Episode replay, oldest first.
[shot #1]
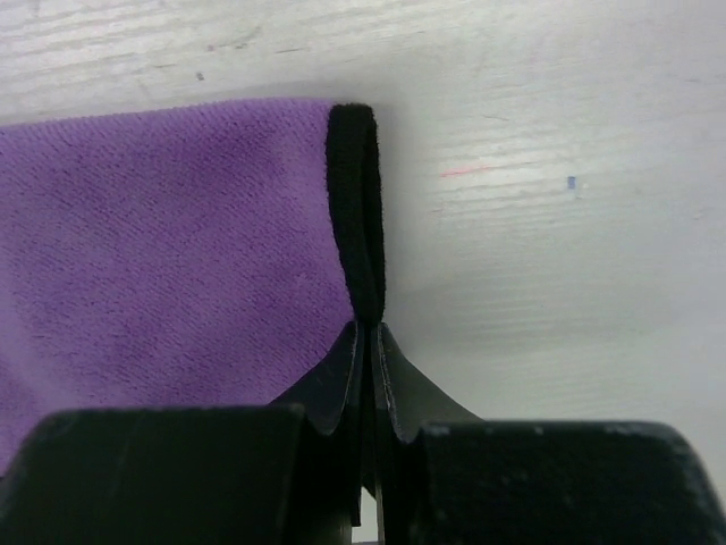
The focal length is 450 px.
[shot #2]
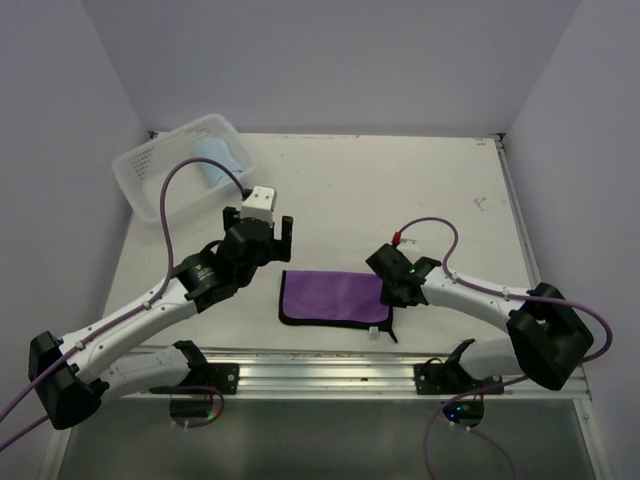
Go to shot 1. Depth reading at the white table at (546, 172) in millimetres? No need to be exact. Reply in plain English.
From the lens, the white table at (546, 172) is about 134 mm away.
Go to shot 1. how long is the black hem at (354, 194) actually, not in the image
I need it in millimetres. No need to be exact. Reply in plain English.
Lengthwise, the black hem at (354, 194) comes in at around 64 mm.
